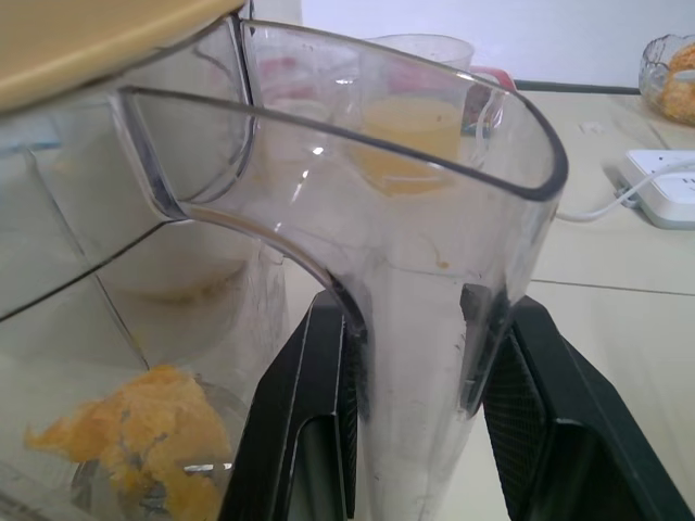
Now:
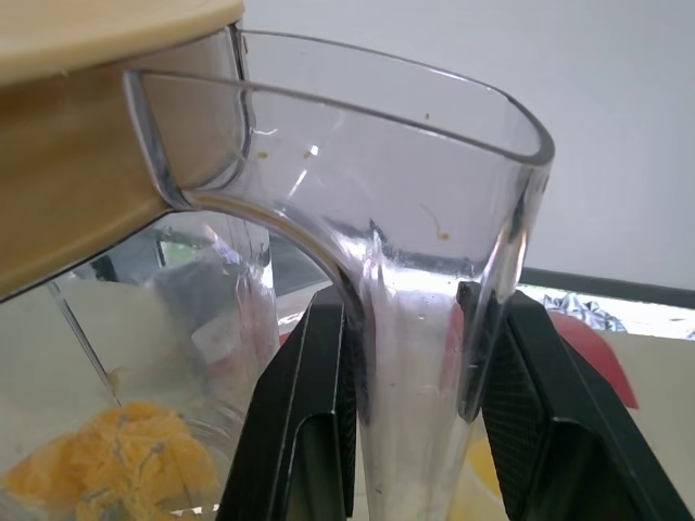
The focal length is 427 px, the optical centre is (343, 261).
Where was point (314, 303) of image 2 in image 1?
on the gripper
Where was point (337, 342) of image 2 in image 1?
on the gripper
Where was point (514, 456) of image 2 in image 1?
on the gripper
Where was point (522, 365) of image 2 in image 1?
on the gripper
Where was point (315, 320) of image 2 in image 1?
on the gripper
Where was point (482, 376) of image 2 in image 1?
on the gripper
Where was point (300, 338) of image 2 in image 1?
on the gripper
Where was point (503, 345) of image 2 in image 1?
on the gripper
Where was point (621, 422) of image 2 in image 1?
on the gripper
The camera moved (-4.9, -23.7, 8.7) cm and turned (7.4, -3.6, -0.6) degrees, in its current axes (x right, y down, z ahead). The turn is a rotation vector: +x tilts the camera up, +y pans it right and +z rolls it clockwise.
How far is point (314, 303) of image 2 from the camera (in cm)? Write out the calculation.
Same point in image 1: it moves with the camera, so can't triangulate
Estimated depth: about 7.3 cm
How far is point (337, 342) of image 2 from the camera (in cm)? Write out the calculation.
Same point in image 1: it moves with the camera, so can't triangulate
Estimated depth: about 6.8 cm
